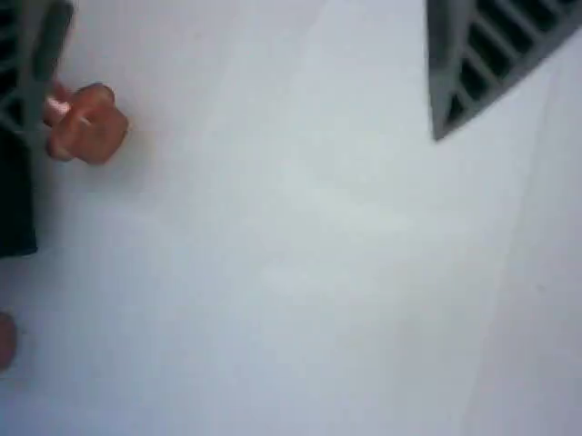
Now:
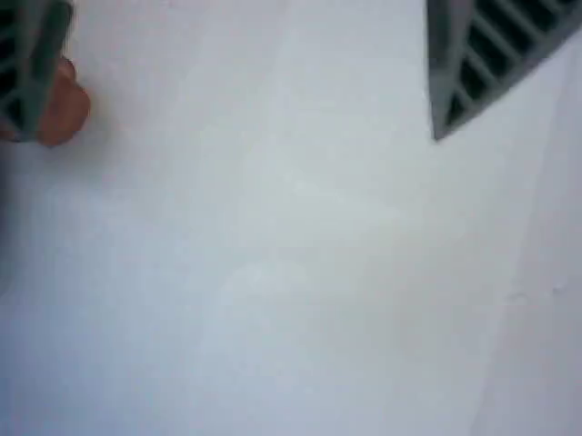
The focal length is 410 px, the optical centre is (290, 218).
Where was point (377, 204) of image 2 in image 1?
[369, 208]
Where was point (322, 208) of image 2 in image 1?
[320, 212]
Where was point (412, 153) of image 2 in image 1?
[400, 163]
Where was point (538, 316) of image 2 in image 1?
[515, 307]
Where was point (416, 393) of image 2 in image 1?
[405, 378]
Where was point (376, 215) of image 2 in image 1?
[368, 218]
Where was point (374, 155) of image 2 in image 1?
[365, 165]
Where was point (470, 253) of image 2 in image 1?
[453, 252]
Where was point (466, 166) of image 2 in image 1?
[448, 174]
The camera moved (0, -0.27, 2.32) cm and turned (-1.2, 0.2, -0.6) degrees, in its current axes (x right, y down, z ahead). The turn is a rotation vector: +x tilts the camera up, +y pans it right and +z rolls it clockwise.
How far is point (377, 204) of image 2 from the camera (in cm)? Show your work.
Match in image 1: (369, 208)
Lens distortion: small
With the camera's turn undone = (369, 208) rotated by (1.2, -0.2, 0.6) degrees = (368, 200)
Parallax in x = 368 - 377 = -9 px, too small to triangulate
Depth ~ 19.8 cm
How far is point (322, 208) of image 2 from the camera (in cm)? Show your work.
Match in image 1: (320, 212)
Lens distortion: small
With the camera's turn undone = (320, 212) rotated by (1.2, -0.2, 0.6) degrees = (319, 204)
Parallax in y = 204 - 208 = -4 px, too small to triangulate
Depth ~ 19.7 cm
